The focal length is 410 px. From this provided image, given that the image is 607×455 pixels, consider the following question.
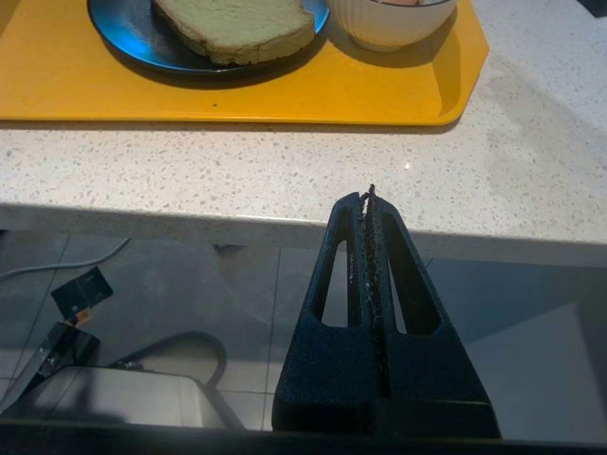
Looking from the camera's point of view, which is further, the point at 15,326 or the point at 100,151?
the point at 15,326

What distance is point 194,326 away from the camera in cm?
109.0

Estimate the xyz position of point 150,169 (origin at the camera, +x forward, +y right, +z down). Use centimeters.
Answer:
(28.7, -10.6, -4.1)

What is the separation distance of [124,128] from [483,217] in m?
0.265

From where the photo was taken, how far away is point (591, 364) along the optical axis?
0.366 meters

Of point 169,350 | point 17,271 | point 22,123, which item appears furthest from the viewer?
point 17,271

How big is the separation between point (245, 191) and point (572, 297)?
34.9 cm

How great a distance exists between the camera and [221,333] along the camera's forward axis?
3.552 feet

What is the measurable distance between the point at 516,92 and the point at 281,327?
2.892ft

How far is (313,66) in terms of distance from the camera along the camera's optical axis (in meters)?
0.342

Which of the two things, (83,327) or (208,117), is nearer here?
(208,117)

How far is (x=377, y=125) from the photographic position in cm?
31.5

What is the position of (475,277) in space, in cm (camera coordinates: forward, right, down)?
(64.3, 27.5, 8.0)

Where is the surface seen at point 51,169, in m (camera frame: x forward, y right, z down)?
(0.284, -0.171, -0.039)

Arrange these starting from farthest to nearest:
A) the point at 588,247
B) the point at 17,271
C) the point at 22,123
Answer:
the point at 17,271 > the point at 22,123 > the point at 588,247

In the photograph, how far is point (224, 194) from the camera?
0.279 m

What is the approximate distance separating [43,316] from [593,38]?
1266 millimetres

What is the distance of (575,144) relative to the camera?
1.036 ft

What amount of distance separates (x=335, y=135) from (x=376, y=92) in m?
0.058

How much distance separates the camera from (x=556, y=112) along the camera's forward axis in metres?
0.333

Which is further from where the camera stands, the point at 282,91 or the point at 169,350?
the point at 169,350

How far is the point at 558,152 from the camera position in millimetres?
311

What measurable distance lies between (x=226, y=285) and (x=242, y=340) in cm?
16.5
